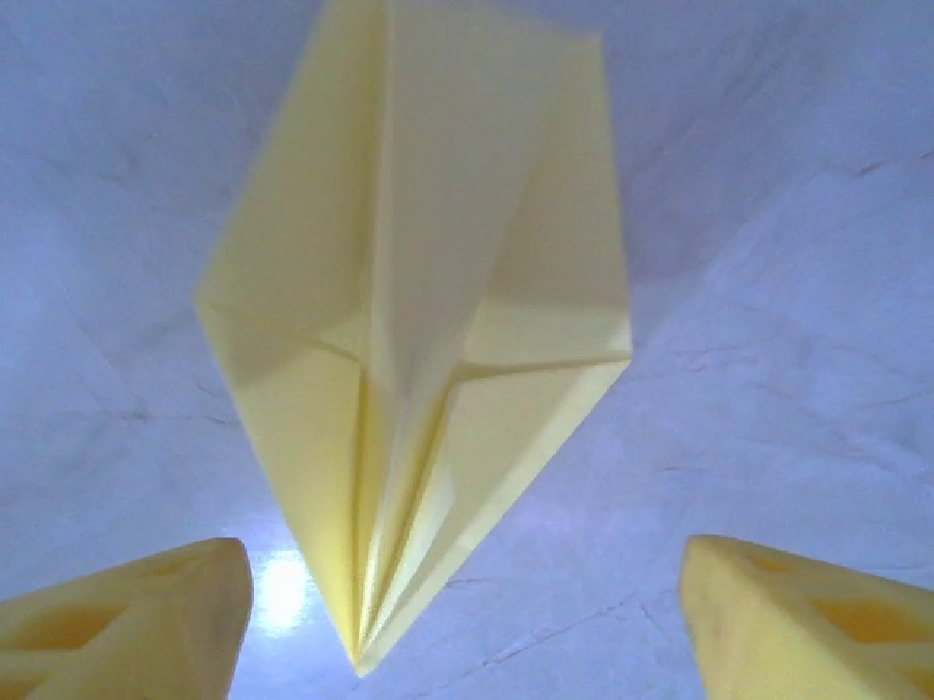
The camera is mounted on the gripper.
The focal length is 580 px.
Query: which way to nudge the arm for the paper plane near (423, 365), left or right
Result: The paper plane near (423, 365)? left.
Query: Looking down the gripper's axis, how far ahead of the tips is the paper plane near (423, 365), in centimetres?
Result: I'd say 8.4 centimetres.
